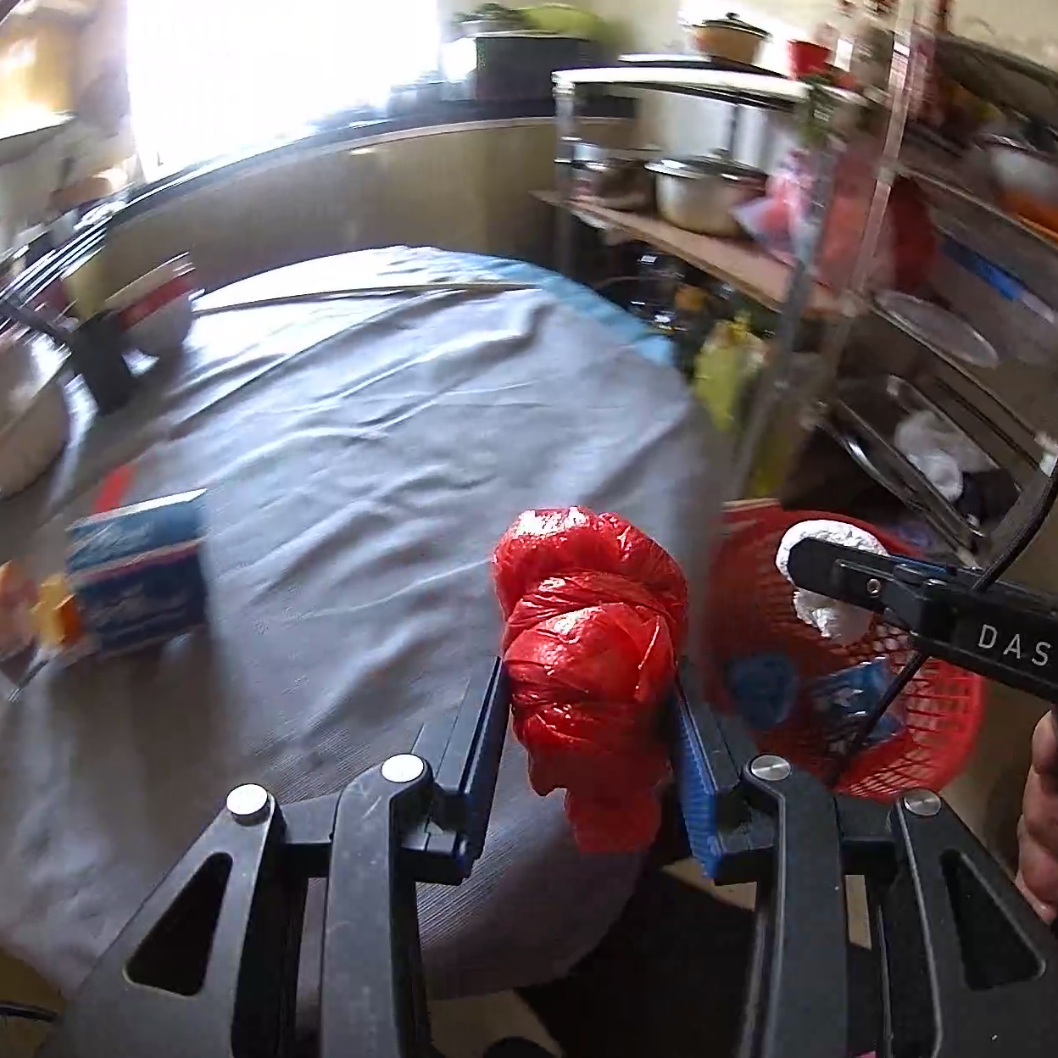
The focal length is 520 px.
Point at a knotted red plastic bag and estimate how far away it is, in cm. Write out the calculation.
Location: (591, 597)
Endpoints: (511, 686), (674, 672)
Span in the image = sqrt((674 - 511)**2 + (686 - 672)**2) = 164 px
Physical span ~ 3.5 cm
Distance from the camera = focal length * physical span / span in the image = 520 * 3.5 / 164 = 11.1 cm
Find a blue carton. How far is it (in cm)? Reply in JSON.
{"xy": [135, 573], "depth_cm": 19.6}
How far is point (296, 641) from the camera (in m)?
0.244
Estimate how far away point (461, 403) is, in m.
0.380
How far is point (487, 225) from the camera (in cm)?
141.9
